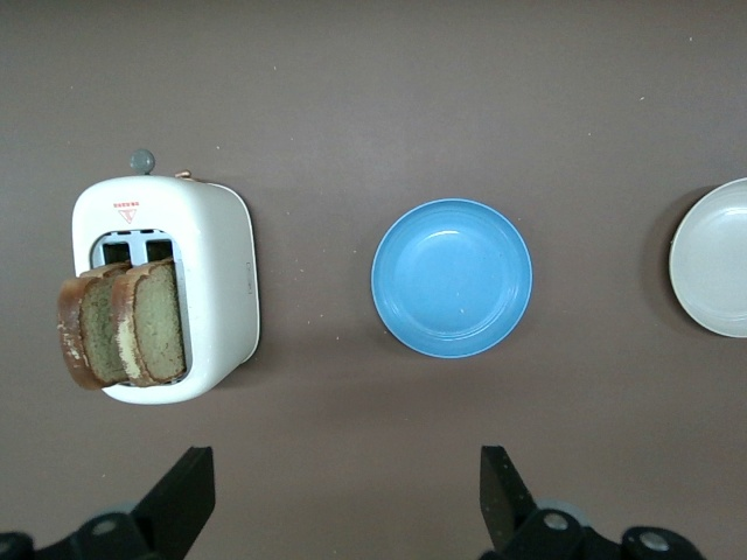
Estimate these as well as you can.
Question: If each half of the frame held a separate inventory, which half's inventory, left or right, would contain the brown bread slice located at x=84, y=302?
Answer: Left.

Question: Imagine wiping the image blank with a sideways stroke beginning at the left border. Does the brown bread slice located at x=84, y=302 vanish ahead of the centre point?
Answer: Yes.

